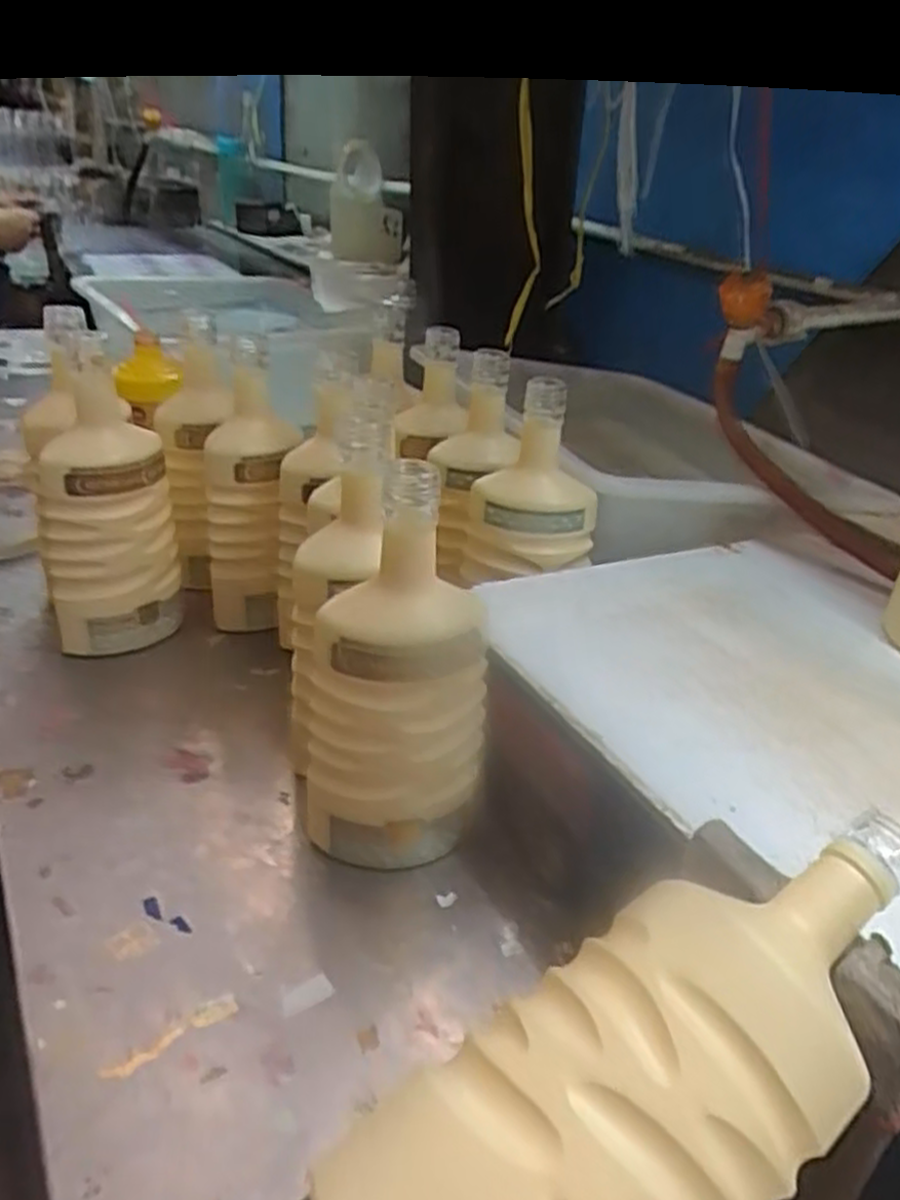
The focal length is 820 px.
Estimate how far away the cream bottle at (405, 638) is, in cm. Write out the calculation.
Opposite edges: (403, 459), (392, 868)
Actual size ≈ 24.4 cm
Apparent size = sqrt((403 - 392)^2 + (868 - 459)^2) = 409 px
Distance from the camera = focal length * actual size / apparent size = 820 * 24.4 / 409 = 48.9 cm
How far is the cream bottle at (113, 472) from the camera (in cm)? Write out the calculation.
Opposite edges: (78, 333), (122, 655)
Actual size ≈ 26.1 cm
Apparent size = sqrt((122 - 78)^2 + (655 - 333)^2) = 325 px
Distance from the camera = focal length * actual size / apparent size = 820 * 26.1 / 325 = 65.9 cm
